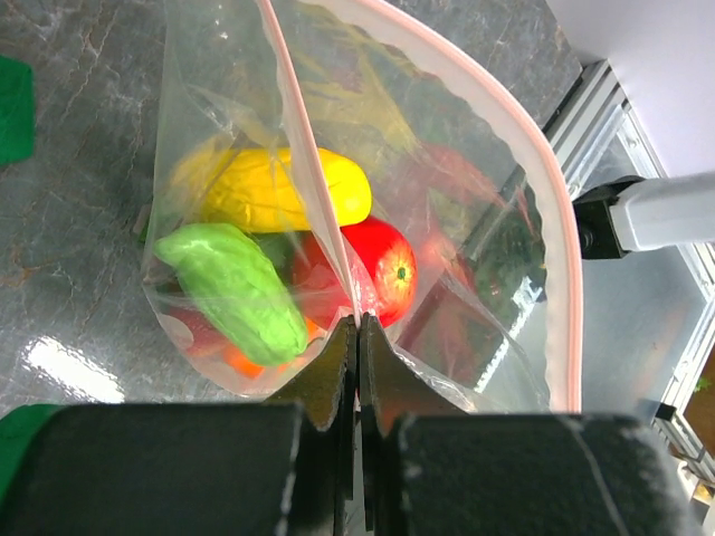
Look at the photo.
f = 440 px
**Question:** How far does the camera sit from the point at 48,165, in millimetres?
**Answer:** 319 millimetres.

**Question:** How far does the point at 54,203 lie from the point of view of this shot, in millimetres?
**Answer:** 322 millimetres.

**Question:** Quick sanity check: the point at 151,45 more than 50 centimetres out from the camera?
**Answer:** Nope.

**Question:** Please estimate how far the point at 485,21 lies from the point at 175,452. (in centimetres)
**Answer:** 59.6 centimetres.

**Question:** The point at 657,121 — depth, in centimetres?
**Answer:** 66.2 centimetres.

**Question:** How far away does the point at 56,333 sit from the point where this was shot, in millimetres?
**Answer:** 327 millimetres.

